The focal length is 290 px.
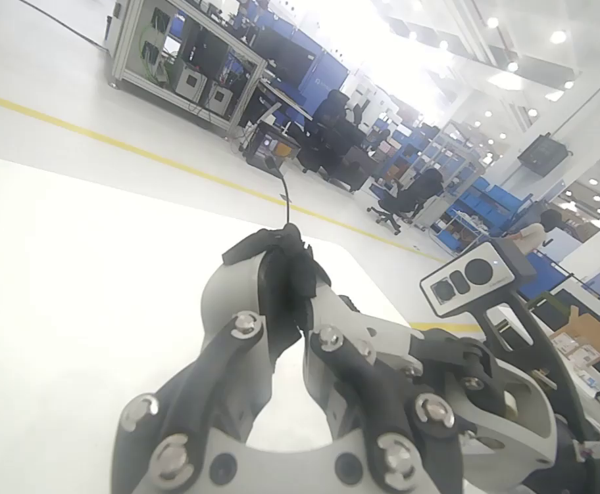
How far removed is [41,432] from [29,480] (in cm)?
3.1

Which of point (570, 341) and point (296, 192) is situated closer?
point (570, 341)

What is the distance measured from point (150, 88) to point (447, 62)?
22.418 ft

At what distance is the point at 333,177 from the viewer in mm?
4628

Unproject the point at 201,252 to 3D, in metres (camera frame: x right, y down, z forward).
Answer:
(-0.168, 0.011, 0.492)

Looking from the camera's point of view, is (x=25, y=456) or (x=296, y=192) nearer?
(x=25, y=456)

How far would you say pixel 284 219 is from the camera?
2.618 meters

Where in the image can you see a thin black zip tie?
(286,198)

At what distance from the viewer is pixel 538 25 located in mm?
6146

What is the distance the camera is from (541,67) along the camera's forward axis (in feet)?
21.297

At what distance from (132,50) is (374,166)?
3.551 meters

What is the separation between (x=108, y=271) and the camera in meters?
0.357

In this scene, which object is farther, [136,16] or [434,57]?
[434,57]

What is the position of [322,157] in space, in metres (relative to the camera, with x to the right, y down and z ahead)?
(0.318, -1.320, 4.435)

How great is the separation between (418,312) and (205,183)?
222.0cm

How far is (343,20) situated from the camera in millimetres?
6485

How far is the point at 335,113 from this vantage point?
420.4 centimetres

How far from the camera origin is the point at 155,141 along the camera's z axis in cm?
236.9
